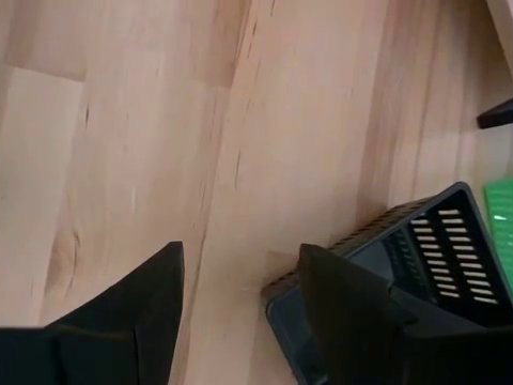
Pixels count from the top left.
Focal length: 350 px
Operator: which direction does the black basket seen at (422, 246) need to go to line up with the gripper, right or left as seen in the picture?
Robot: Left
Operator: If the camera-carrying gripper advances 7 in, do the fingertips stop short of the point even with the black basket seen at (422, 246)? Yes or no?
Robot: No
